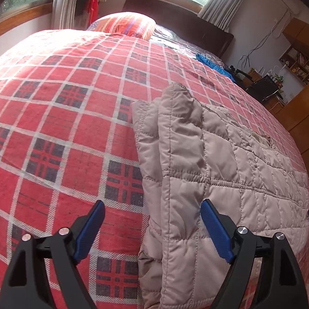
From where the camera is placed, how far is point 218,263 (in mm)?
100

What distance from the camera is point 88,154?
147 millimetres

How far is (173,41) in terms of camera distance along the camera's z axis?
1.409 meters

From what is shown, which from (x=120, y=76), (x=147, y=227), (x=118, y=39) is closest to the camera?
(x=147, y=227)

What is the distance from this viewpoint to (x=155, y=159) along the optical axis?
140mm

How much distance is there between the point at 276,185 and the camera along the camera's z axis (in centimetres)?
17.7

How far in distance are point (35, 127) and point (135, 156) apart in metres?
0.135

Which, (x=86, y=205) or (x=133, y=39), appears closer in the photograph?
(x=86, y=205)

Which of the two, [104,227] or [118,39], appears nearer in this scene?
[104,227]

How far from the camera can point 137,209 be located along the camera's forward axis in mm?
140

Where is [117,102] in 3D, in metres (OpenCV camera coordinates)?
(-0.053, -0.076, 0.197)

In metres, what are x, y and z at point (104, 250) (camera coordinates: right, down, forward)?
(-0.046, 0.088, 0.108)

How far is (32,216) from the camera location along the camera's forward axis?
94mm

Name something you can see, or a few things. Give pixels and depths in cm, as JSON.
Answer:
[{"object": "bedspread", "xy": [57, 99], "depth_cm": 16.3}]

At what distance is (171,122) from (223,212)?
0.101 metres

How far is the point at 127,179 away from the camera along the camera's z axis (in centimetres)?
15.1

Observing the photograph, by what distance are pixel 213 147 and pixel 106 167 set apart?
11.7 centimetres

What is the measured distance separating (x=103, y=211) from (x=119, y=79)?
217 mm
